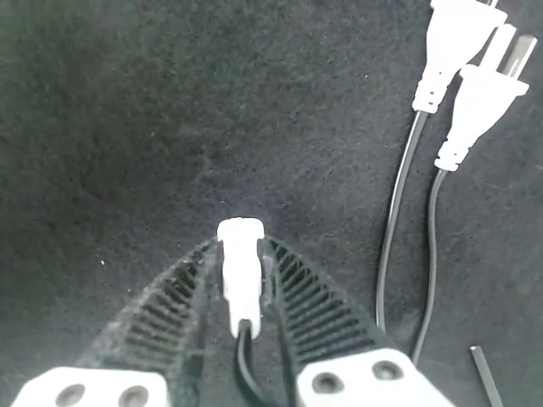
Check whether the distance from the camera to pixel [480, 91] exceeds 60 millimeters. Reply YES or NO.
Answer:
YES
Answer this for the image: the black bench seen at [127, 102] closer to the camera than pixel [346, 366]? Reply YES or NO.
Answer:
NO
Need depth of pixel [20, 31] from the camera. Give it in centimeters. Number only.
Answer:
13.4
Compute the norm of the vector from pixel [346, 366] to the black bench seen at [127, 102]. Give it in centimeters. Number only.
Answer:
11.6
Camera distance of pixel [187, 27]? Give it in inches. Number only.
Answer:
5.4
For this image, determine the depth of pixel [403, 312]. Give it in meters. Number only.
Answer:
0.175
